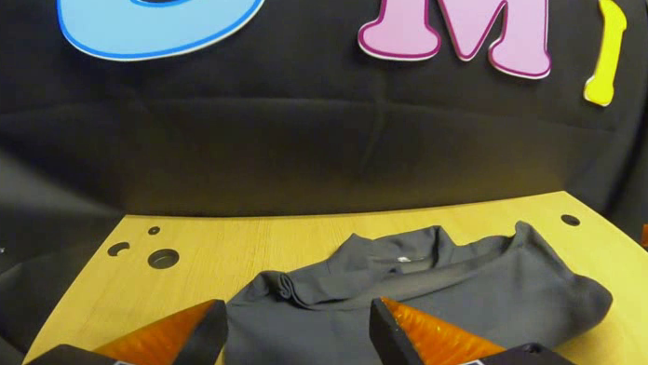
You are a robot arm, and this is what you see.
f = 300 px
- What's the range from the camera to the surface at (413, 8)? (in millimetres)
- Estimated at 309 mm.
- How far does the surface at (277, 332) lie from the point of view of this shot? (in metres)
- It's 0.297 m away.
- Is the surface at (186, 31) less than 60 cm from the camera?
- Yes.
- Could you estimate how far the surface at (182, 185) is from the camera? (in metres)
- 0.457 m from the camera.
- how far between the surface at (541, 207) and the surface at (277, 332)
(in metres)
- Close to 0.631 m.
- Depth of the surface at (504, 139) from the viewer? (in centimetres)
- It's 46.6 cm away.
